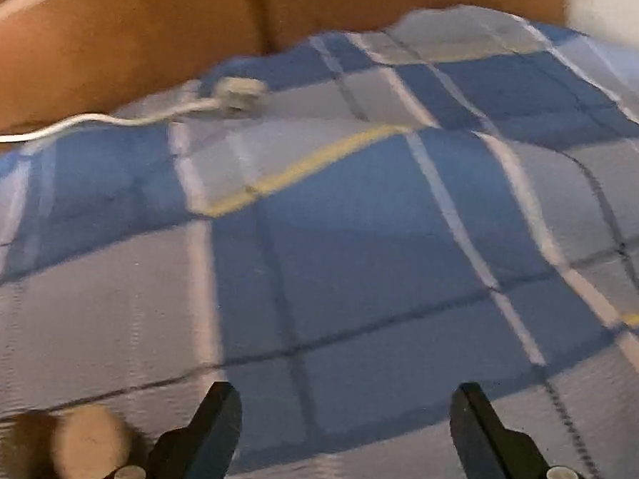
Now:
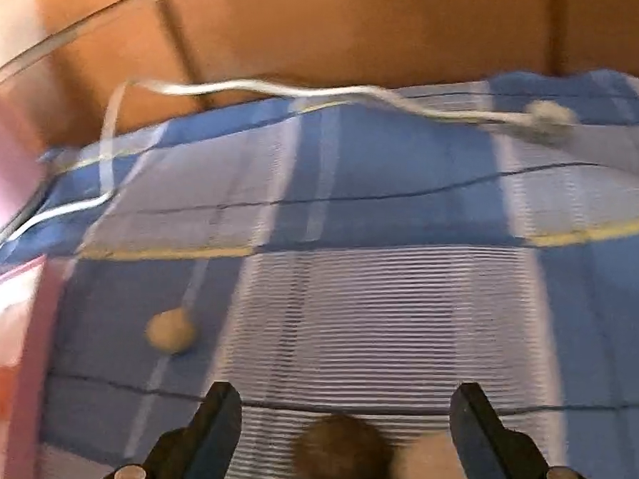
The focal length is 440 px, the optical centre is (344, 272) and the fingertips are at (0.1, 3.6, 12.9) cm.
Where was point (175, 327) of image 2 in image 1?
out of view
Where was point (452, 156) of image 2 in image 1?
[139, 156]
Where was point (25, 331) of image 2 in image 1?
out of view
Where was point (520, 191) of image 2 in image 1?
[194, 169]
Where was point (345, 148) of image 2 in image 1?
[58, 177]
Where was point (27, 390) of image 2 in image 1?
out of view
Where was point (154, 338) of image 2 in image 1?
out of view
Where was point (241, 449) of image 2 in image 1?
out of view
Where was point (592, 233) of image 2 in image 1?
[262, 186]
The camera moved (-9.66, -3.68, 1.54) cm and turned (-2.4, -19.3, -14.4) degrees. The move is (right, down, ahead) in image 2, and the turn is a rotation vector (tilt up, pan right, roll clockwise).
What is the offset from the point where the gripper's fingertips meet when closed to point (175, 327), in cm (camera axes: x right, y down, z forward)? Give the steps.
In image 1: out of view, so can't triangulate
Depth ≈ 23.9 cm
Right of the camera ≈ -9.8 cm
Down from the camera ≈ 3.2 cm
Offset = (right, down, depth) − fingertips = (-9.8, 3.2, 23.9) − (0.1, 3.6, 12.9) = (-9.9, -0.4, 11.0) cm
Between the fingers? no
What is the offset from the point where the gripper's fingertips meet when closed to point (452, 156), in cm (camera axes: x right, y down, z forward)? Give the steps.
In image 1: (139, 156)
Lens distortion: too large to triangulate
Depth ≈ 28.9 cm
Right of the camera ≈ 7.4 cm
Down from the camera ≈ -8.0 cm
Offset = (right, down, depth) − fingertips = (7.4, -8.0, 28.9) − (0.1, 3.6, 12.9) = (7.3, -11.6, 16.0) cm
Between the fingers? no
